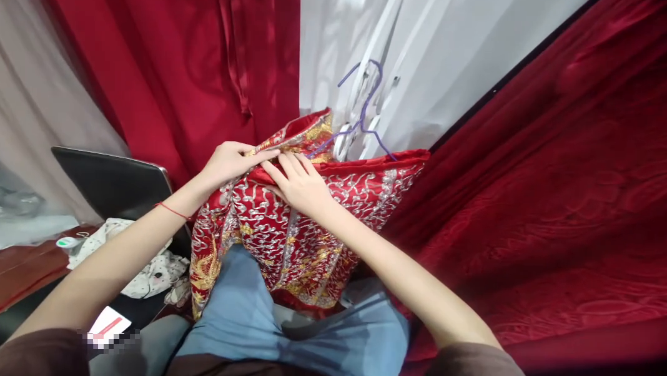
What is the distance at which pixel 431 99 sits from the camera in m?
0.588

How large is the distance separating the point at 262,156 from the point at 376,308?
53.5cm

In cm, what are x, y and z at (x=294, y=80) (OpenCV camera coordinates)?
(-10.1, -34.9, 49.7)

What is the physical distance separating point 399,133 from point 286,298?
0.998m

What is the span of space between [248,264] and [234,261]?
0.153ft

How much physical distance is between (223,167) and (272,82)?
34.7 cm

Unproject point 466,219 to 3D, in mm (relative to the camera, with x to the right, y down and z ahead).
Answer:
(212, 72, 398)

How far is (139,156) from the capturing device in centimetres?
37.6

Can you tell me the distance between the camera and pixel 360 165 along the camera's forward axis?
38.5 cm

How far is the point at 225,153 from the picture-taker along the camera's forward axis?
0.845 feet

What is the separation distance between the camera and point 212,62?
0.331 meters

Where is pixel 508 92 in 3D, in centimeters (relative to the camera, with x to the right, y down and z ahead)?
(28.2, -21.2, 44.0)

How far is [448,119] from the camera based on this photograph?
0.612m

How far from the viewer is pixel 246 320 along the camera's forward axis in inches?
15.01

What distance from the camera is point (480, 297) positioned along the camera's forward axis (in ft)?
1.133

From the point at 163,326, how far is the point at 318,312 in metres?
0.726

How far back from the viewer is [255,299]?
0.444 metres

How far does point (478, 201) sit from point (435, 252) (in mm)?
149
